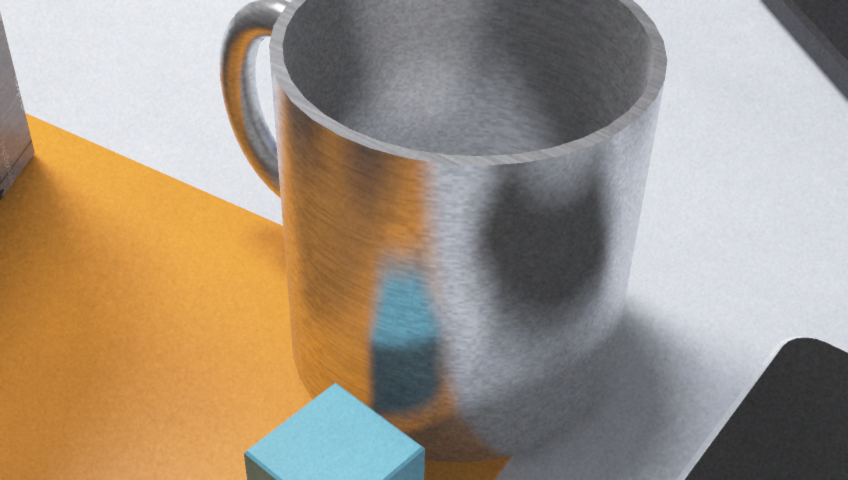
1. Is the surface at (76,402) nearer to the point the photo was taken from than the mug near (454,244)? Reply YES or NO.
NO.
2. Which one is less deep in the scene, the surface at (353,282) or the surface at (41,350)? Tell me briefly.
The surface at (353,282) is closer to the camera.
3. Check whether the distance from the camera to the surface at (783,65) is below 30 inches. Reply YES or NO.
YES.
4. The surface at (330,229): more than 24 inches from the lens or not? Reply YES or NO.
NO.
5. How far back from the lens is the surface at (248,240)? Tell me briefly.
Looks like 14.3 inches.
